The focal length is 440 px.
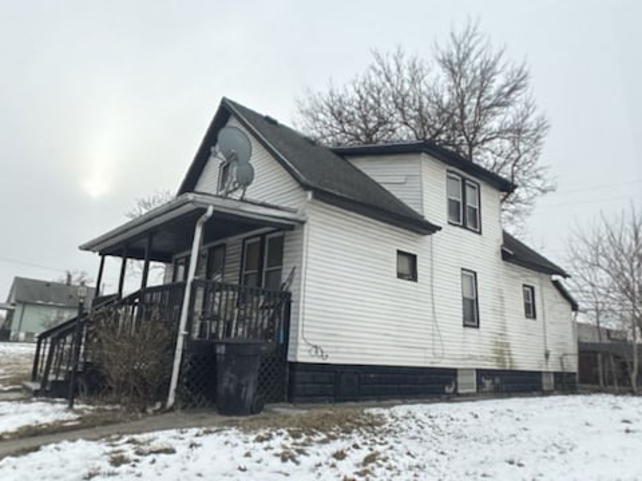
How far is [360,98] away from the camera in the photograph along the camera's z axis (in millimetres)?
20824

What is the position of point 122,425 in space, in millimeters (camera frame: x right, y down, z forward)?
(-2493, 2322, 5442)

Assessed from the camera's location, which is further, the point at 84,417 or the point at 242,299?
the point at 242,299

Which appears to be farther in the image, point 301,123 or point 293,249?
point 301,123

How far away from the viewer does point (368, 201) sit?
9062 mm

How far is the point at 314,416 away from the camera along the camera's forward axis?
240 inches

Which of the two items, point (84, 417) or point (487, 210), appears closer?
point (84, 417)

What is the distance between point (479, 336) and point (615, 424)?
4.97 m

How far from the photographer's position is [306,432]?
530 centimetres

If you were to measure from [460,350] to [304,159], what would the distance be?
5.93 meters

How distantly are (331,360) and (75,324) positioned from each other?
4.78 metres

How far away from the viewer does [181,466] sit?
397 cm

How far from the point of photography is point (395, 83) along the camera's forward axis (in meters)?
20.7

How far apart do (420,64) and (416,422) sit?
1805 centimetres

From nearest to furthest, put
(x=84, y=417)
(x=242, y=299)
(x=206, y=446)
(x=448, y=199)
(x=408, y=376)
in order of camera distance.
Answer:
1. (x=206, y=446)
2. (x=84, y=417)
3. (x=242, y=299)
4. (x=408, y=376)
5. (x=448, y=199)

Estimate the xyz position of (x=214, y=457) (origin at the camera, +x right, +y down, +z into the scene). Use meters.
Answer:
(-1.03, 2.10, 4.24)

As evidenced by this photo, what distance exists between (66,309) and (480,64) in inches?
1537

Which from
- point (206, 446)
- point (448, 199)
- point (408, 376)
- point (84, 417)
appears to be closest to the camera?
point (206, 446)

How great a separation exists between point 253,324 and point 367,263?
2762 mm

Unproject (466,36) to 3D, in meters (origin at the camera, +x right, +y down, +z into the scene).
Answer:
(6.39, -9.02, 19.88)

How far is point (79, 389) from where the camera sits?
7.71m

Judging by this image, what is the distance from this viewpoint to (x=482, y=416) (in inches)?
291

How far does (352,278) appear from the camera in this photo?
340 inches
